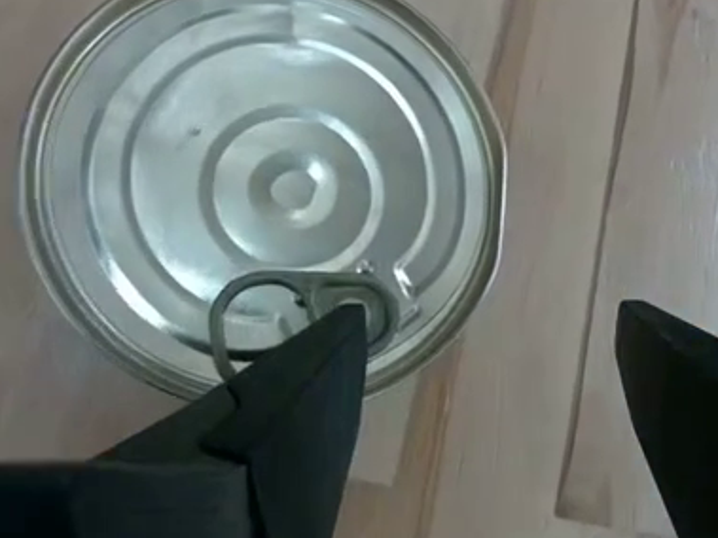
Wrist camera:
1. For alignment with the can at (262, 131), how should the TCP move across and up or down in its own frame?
left 49 millimetres and up 30 millimetres
